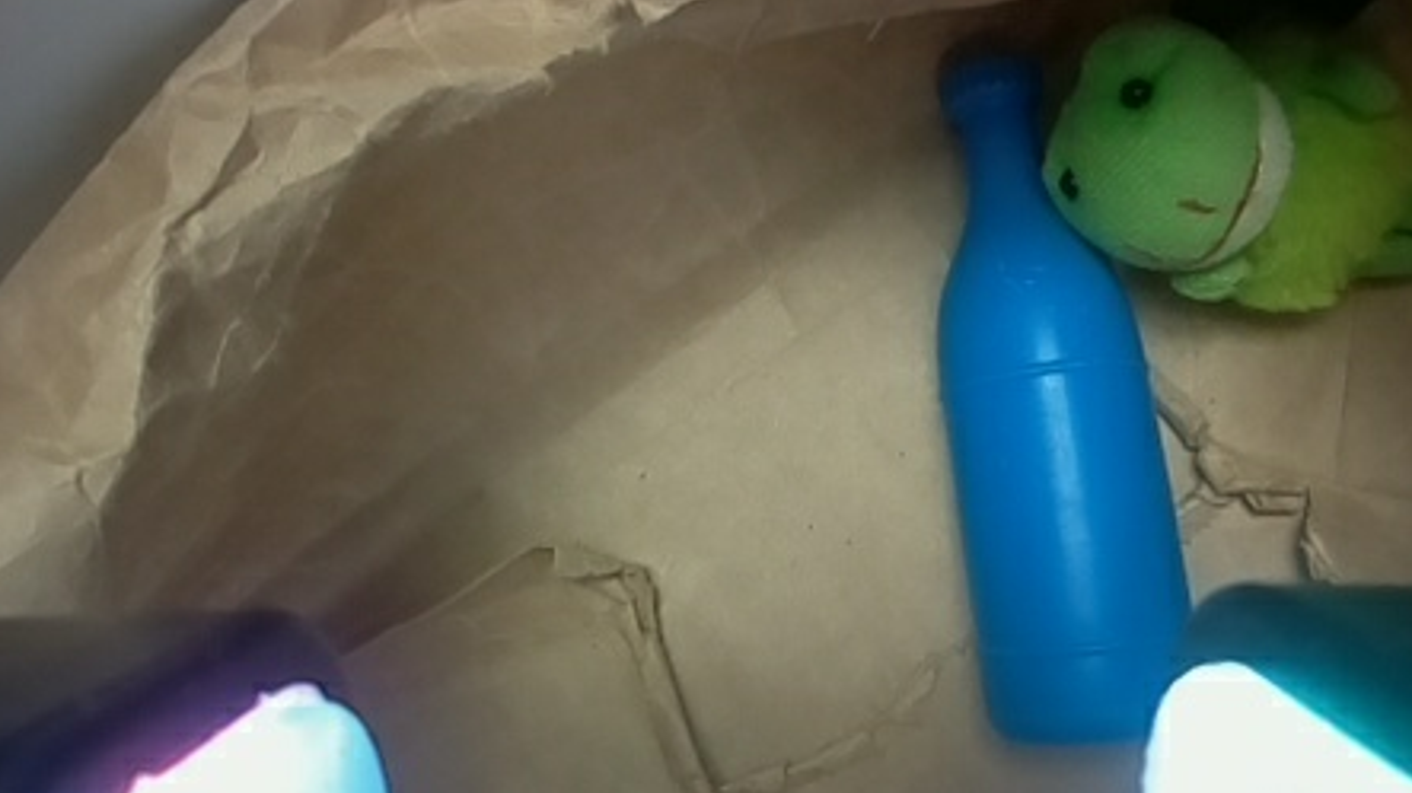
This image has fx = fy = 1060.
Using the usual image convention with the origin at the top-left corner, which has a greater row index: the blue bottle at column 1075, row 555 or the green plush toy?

the blue bottle

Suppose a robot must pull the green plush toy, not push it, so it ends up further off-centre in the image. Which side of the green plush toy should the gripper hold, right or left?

right

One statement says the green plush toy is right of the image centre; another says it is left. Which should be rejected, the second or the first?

the second

